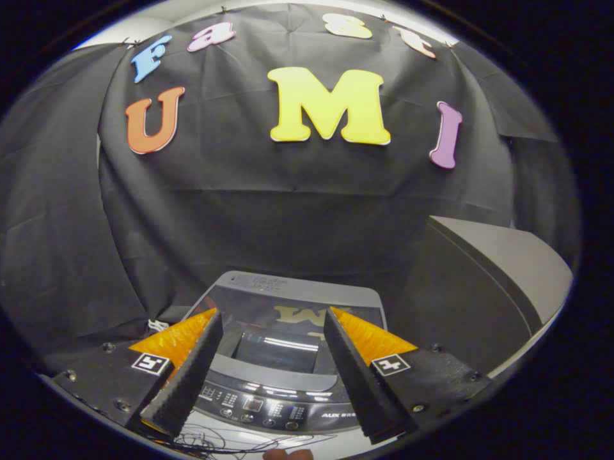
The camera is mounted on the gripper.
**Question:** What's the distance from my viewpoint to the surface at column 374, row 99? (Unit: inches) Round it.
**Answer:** Roughly 14 in

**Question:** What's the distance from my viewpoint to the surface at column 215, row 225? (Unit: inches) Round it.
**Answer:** Roughly 20 in

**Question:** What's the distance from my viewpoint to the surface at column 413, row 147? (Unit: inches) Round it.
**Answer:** Roughly 16 in

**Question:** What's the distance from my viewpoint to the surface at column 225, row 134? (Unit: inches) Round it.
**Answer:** Roughly 16 in

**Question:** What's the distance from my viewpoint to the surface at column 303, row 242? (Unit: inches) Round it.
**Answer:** Roughly 21 in

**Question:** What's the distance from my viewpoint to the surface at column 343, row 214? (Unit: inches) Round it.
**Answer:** Roughly 19 in

